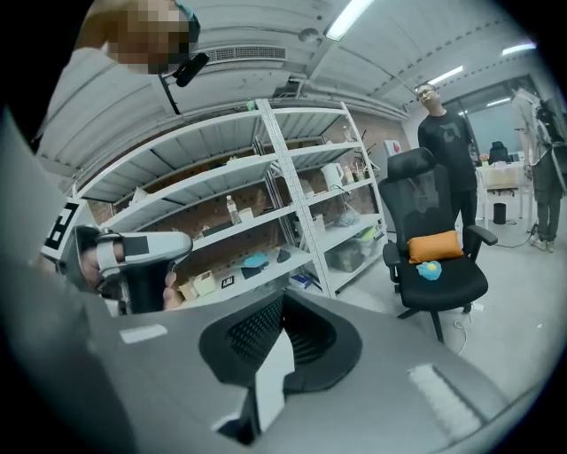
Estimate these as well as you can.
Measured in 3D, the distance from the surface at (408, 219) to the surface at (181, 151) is 185.9cm.
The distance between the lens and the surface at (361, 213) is 200.2cm.
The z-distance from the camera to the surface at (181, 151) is 92.4cm.
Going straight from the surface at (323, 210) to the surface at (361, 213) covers 74.9cm.
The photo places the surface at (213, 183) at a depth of 97.8cm.
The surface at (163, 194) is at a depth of 68.8cm.
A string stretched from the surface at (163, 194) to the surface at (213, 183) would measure 38.8cm.
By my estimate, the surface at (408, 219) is 69.0cm from the camera.
